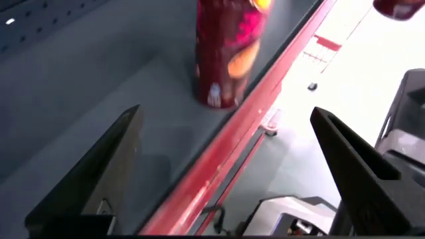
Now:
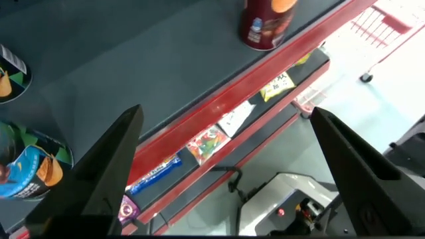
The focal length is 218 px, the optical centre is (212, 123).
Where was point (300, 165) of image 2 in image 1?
[279, 186]
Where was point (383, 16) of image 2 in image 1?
[317, 38]
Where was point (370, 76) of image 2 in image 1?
[315, 84]
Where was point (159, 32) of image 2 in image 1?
[104, 112]
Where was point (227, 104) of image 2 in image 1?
[202, 181]
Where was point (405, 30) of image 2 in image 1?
[337, 48]
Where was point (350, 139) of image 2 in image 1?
on the gripper
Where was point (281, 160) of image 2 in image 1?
[258, 186]
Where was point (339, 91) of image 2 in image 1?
[294, 104]
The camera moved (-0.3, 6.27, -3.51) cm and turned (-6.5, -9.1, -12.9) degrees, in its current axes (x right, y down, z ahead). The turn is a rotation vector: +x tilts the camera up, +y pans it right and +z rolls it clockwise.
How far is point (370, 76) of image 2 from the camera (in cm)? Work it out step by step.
Same point in image 1: (315, 84)
Lens distortion: small
Corrected for the turn = (315, 84) rotated by (6.5, 9.1, 12.9) degrees = (374, 84)
Parallax in y = 84 - 76 = 8 px, too small to triangulate
Depth by eye ≈ 134.9 cm
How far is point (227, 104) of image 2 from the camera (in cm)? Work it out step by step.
Same point in image 1: (202, 181)
Lens distortion: small
Corrected for the turn = (202, 181) rotated by (6.5, 9.1, 12.9) degrees = (227, 156)
Parallax in y = 156 - 104 = 52 px
Pixels from centre = 156 - 123 = 33 px
Depth = (focal length · move down - pixels from centre · move ahead) / parallax = (218 · 6.27 - 33 · (-3.51)) / 52 = (1366.86 - (-115.83)) / 52 = 1482.69 / 52 = 28.5 cm
